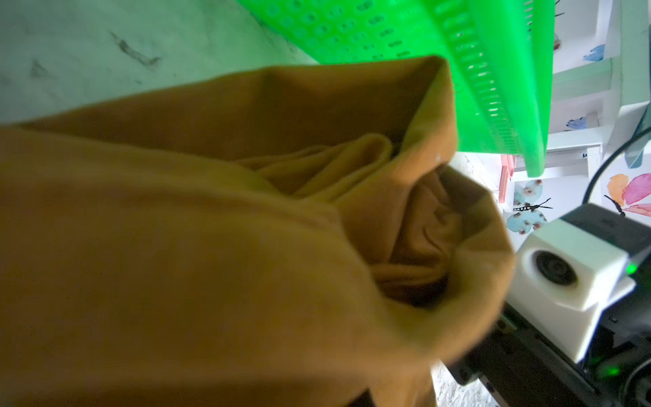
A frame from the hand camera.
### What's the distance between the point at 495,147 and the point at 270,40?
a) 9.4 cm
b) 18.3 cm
b) 18.3 cm

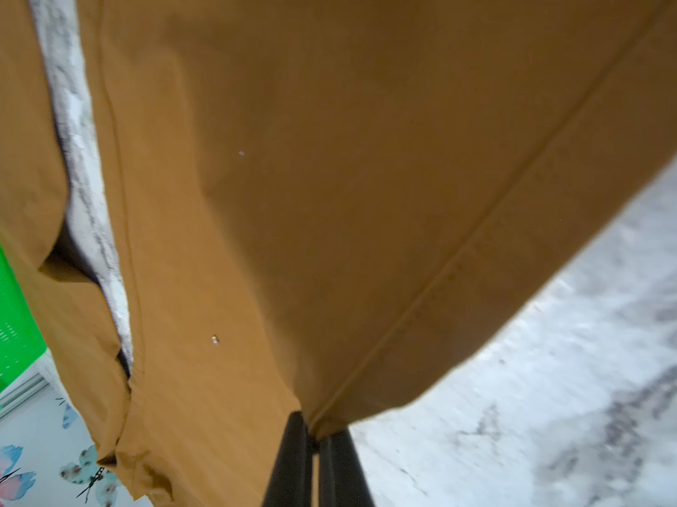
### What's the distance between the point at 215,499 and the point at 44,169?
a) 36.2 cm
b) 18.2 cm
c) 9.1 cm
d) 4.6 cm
a) 36.2 cm

